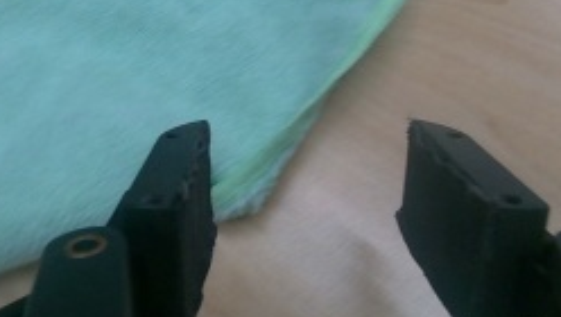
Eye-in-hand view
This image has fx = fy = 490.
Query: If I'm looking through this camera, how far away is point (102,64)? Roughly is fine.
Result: approx. 178 mm
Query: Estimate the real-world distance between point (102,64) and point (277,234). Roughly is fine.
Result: approx. 91 mm
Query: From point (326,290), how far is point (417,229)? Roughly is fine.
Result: approx. 54 mm
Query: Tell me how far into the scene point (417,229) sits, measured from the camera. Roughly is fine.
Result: approx. 99 mm
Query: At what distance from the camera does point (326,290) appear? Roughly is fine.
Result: approx. 144 mm
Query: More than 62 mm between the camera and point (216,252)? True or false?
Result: true
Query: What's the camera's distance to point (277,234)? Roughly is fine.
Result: approx. 151 mm
